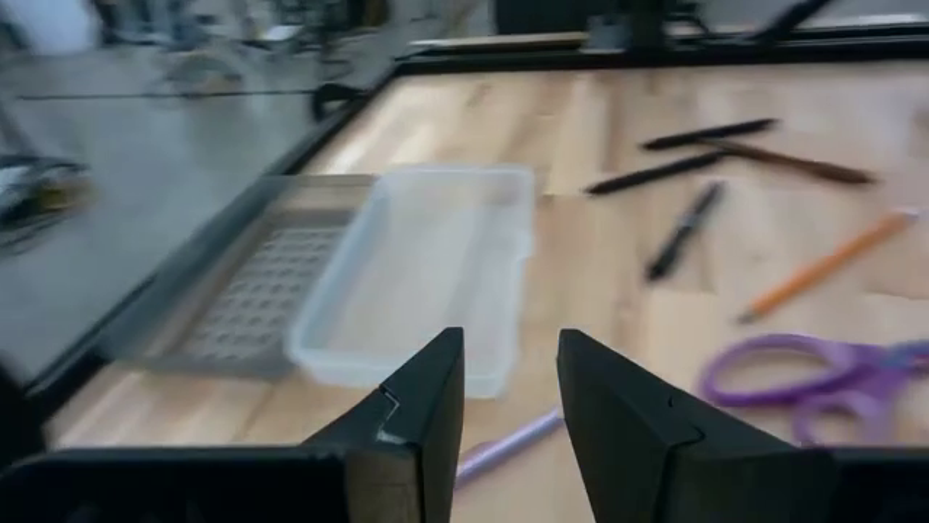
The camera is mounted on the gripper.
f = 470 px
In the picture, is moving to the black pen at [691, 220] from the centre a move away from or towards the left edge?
away from

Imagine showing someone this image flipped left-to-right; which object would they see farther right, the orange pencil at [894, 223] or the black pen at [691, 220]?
the black pen

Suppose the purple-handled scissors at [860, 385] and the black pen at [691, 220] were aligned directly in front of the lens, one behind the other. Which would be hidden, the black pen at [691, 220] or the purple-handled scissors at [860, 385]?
the black pen

